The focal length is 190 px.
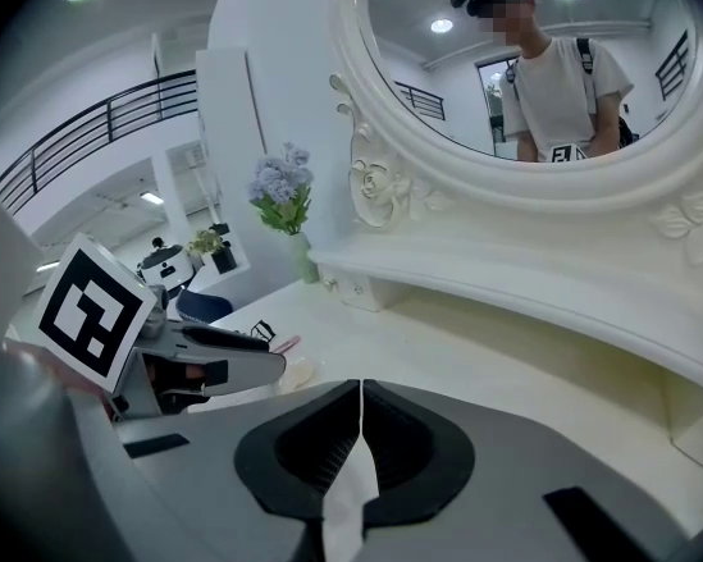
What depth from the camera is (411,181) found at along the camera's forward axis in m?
0.270

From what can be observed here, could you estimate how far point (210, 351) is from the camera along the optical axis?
4.87 inches

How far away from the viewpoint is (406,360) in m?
0.202

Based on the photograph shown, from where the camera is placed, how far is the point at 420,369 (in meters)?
0.186

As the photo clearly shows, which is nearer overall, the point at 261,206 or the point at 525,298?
the point at 525,298

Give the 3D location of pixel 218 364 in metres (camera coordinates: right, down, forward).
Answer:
(-0.100, 0.061, 0.124)

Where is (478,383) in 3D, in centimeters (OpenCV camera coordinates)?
(11.9, 9.8, 14.8)

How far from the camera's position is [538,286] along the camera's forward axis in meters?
0.115

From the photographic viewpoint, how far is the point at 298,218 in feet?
1.398

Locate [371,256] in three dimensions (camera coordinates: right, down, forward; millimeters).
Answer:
(28, -34, 268)

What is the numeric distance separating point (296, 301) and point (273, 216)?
193 mm

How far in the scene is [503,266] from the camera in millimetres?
155

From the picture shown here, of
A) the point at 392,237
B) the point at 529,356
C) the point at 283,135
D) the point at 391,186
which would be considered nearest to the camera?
the point at 529,356

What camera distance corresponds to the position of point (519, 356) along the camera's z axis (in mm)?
151

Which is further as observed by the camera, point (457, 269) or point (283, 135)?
point (283, 135)

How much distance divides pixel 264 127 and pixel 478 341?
1092 millimetres

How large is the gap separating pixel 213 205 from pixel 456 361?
4.514m

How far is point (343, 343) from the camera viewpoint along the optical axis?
25.6 cm

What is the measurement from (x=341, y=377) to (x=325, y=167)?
1.696 feet

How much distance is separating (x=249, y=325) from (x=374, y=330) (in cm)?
26.6

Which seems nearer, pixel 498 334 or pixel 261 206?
pixel 498 334

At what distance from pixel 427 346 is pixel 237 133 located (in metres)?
1.100

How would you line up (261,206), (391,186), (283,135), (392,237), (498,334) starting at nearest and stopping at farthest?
1. (498,334)
2. (391,186)
3. (392,237)
4. (261,206)
5. (283,135)
